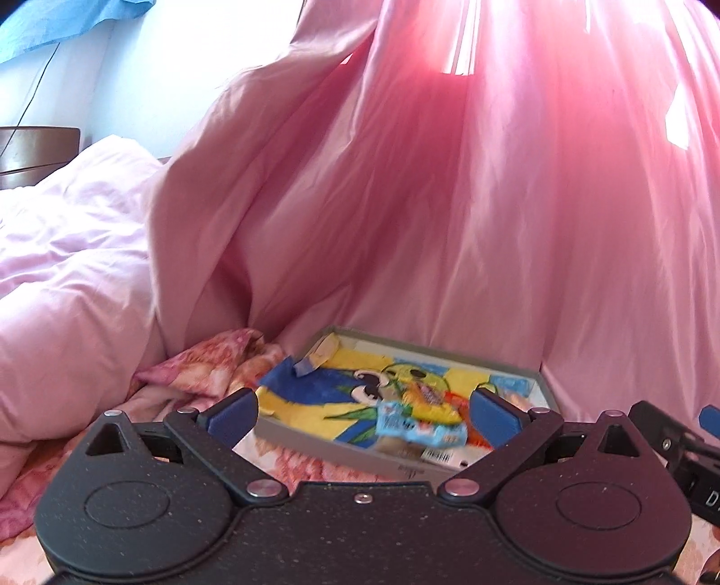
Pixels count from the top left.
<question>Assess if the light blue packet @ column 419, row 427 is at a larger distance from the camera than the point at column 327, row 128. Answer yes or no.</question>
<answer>no</answer>
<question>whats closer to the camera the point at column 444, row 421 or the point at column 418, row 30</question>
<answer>the point at column 444, row 421</answer>
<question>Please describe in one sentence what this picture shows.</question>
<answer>A black gripper with blue pads faces a shallow grey-rimmed box with a colourful cartoon interior holding several packets, set on patterned fabric in front of a large pink curtain.</answer>
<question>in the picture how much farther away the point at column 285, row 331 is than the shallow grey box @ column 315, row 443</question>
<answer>approximately 20.7 centimetres</answer>
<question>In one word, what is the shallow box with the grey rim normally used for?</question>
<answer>Storage</answer>
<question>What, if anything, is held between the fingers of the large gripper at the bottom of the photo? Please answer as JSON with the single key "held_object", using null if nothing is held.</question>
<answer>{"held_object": null}</answer>
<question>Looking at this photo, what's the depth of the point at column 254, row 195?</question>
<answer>approximately 44.5 centimetres</answer>
